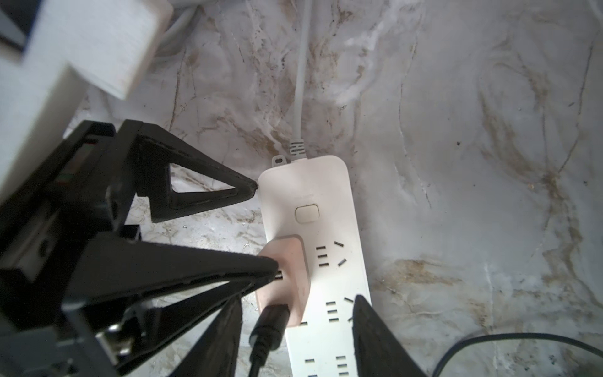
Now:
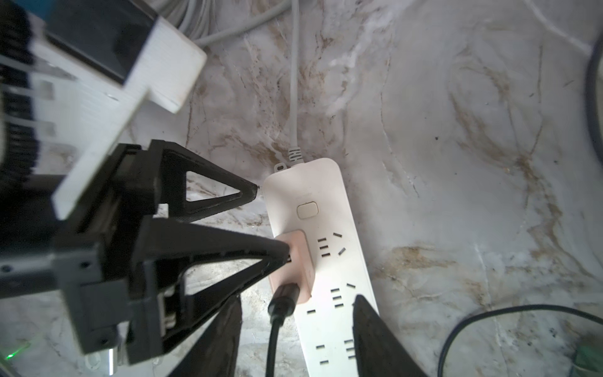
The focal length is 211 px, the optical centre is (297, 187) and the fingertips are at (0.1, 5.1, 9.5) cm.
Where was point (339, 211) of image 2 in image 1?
[343, 218]
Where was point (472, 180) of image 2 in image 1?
[491, 194]
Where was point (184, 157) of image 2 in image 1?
[164, 147]
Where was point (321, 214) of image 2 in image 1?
[322, 219]
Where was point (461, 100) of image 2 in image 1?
[491, 102]
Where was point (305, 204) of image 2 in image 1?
[304, 206]
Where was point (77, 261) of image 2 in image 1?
out of view
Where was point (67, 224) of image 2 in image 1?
out of view
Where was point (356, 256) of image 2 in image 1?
[357, 269]
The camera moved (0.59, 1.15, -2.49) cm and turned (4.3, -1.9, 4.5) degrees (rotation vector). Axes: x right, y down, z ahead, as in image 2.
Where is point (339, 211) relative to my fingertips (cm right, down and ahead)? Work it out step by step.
In image 1: (343, 218)
Lens distortion: small
Corrected for the turn = (343, 218) rotated by (-4.3, 1.9, -4.5) degrees = (354, 231)
Shift in y = 231 - 211 = 20 px
Pixels from centre = 231 - 187 = 44 px
Depth = (focal length * move down - pixels from centre * move ahead) / shift = (211 * 1.15 - 44 * (-2.49)) / 20 = (242.65 - (-109.56)) / 20 = 352.21 / 20 = 17.6 cm
Right of the camera = (x - centre x) * depth / focal length = (339 - 297) * 17.6 / 211 = 3.5 cm
Down from the camera = (y - centre y) * depth / focal length = (211 - 187) * 17.6 / 211 = 2.0 cm
From the fingertips = (right, down, depth) - fingertips = (3.5, 2.0, 17.6) - (0.1, 5.1, 9.5) = (3.4, -3.1, 8.1) cm
Between the fingers? no
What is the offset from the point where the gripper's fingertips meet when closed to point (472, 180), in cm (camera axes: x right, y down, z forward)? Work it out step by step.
In image 1: (491, 194)
Lens distortion: small
Corrected for the turn = (491, 194) rotated by (-4.3, 1.9, -4.5) degrees = (505, 194)
Shift in x = 505 - 472 = 33 px
Pixels from centre = 505 - 297 = 208 px
Depth = (focal length * move right - pixels from centre * move ahead) / shift = (211 * 0.59 - 208 * (-2.49)) / 33 = (124.49 - (-517.92)) / 33 = 642.41 / 33 = 19.5 cm
Right of the camera = (x - centre x) * depth / focal length = (472 - 297) * 19.5 / 211 = 16.2 cm
Down from the camera = (y - centre y) * depth / focal length = (180 - 187) * 19.5 / 211 = -0.6 cm
From the fingertips = (right, down, depth) - fingertips = (16.2, -0.6, 19.5) - (0.1, 5.1, 9.5) = (16.1, -5.7, 10.0) cm
Between the fingers? no
